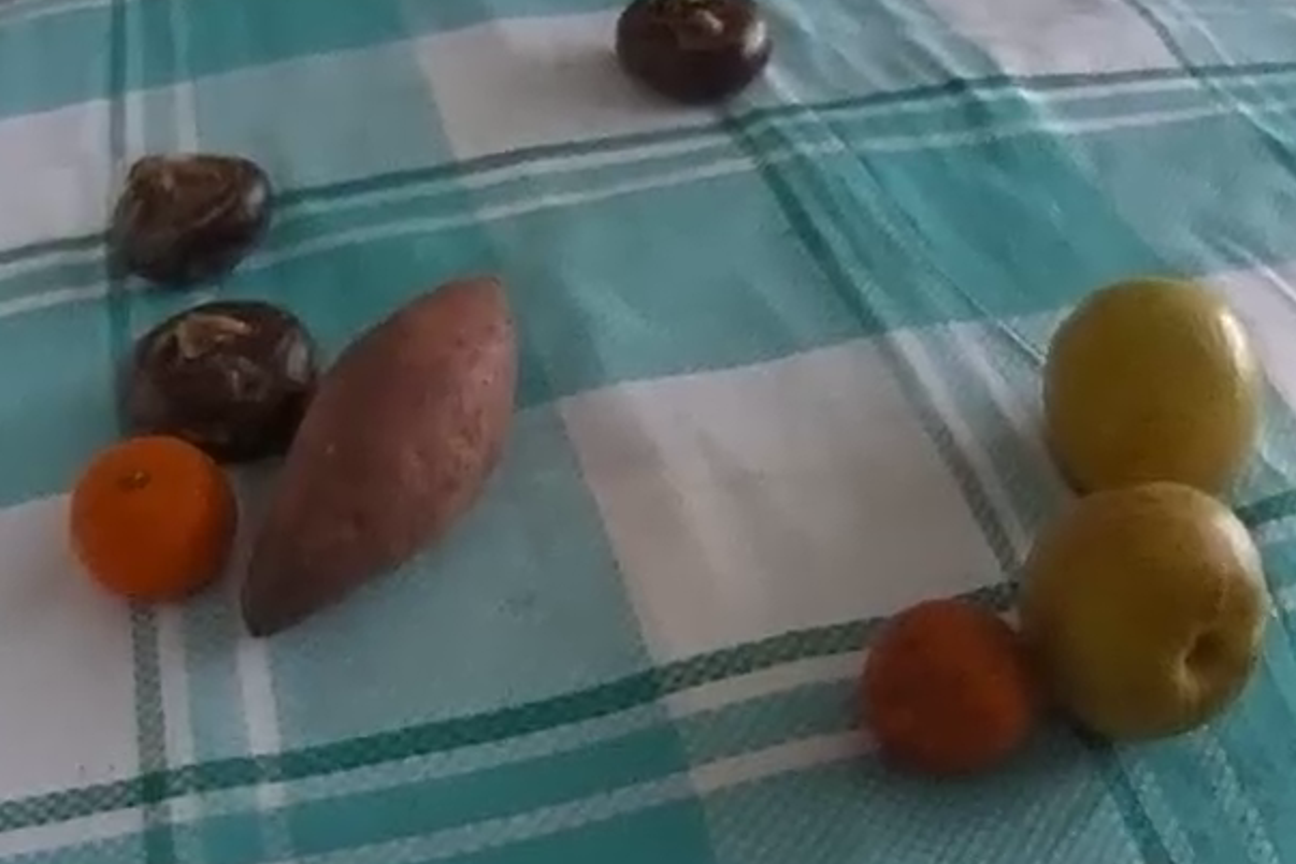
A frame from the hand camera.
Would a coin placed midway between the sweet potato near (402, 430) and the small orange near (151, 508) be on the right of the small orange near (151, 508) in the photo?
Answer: yes
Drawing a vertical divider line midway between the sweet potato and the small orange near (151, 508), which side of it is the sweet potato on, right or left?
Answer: right
